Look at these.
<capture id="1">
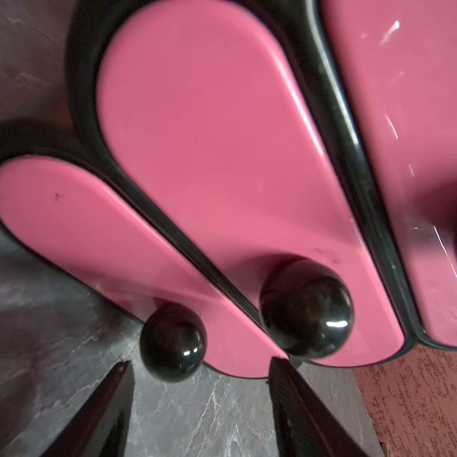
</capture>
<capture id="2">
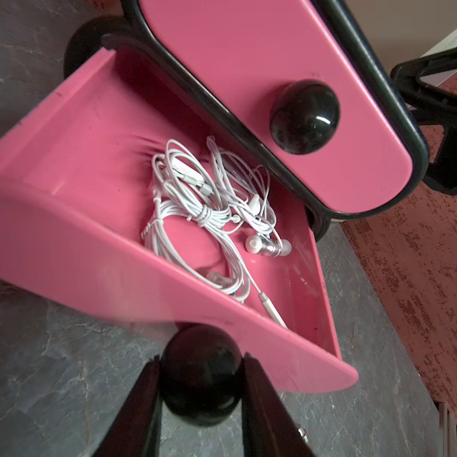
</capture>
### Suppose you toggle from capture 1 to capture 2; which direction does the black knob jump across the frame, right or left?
right

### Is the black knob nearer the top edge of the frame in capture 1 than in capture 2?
no

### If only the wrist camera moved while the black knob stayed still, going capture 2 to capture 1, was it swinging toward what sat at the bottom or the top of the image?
the top

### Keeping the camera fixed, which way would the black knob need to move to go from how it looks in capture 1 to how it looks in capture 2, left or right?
right

